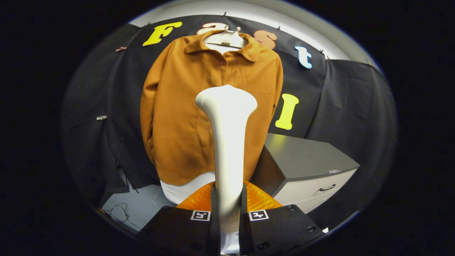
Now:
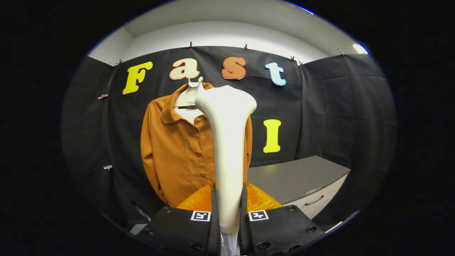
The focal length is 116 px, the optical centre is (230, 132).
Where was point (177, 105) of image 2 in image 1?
[207, 41]
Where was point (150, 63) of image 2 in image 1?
[179, 23]
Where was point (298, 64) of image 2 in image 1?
[326, 57]
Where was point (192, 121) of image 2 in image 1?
[221, 53]
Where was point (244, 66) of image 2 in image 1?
[274, 40]
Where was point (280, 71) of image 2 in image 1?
[308, 56]
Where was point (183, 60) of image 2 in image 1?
[214, 24]
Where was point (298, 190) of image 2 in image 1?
[320, 164]
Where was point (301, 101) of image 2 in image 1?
[321, 90]
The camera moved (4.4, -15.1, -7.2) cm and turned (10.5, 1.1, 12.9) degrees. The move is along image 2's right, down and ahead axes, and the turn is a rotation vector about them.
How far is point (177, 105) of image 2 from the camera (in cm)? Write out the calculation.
Same point in image 1: (207, 41)
Lens distortion: too large to triangulate
Depth by eye ≈ 38.4 cm
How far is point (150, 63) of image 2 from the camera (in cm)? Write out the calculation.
Same point in image 1: (179, 23)
Lens distortion: too large to triangulate
Depth by eye ≈ 61.4 cm
